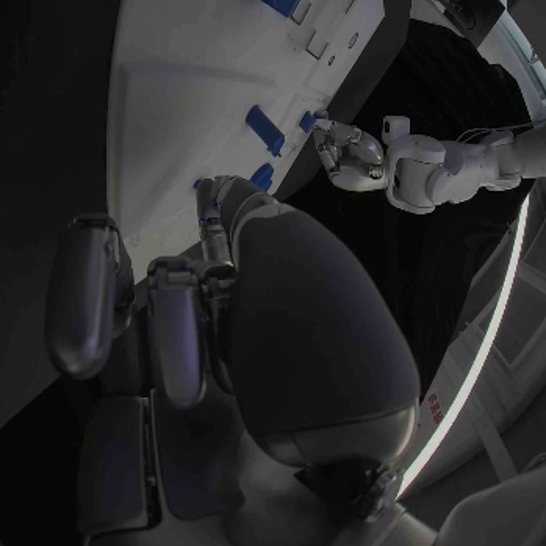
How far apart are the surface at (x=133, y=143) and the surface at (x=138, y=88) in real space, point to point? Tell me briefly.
Best guess: 0.027m.

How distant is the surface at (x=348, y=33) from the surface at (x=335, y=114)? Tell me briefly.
I get 0.262m.

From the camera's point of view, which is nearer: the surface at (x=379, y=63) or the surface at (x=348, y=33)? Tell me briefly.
It's the surface at (x=348, y=33).

